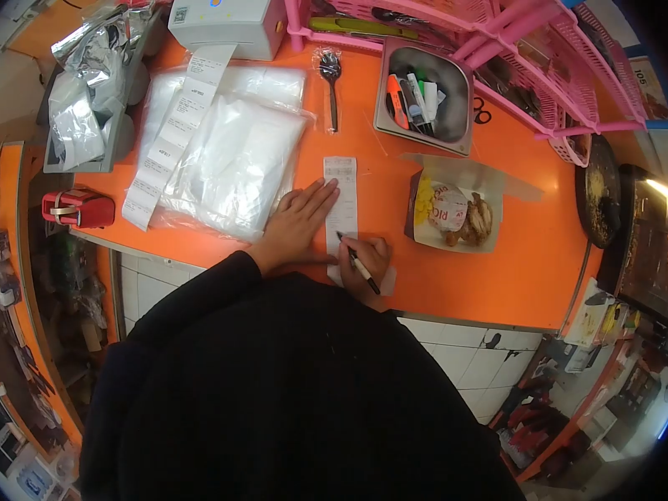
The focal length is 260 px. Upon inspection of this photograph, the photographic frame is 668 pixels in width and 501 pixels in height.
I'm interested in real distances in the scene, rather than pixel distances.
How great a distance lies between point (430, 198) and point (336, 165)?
0.574 ft

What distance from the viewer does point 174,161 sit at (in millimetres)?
360

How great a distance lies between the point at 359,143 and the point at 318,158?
0.078m

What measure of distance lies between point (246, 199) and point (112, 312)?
150.4 centimetres

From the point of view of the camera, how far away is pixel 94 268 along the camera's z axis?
1050mm

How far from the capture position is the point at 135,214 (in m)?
0.359

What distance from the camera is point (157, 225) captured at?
39.2cm

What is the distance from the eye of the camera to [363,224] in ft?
1.480

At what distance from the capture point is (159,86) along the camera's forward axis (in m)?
0.340

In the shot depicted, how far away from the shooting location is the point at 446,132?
1.325 ft

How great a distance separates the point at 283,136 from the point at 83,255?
4.672ft

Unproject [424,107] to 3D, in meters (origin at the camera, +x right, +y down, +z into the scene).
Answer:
(0.169, -0.255, 0.388)

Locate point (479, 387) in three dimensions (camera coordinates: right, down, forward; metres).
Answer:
(1.213, 1.098, 1.627)

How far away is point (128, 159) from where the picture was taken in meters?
0.372

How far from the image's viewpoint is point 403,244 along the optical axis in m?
0.455

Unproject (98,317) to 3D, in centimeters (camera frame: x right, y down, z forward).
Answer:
(-129.7, 38.1, 93.3)

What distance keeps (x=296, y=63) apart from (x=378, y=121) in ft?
0.680

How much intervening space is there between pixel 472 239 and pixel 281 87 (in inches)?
17.56
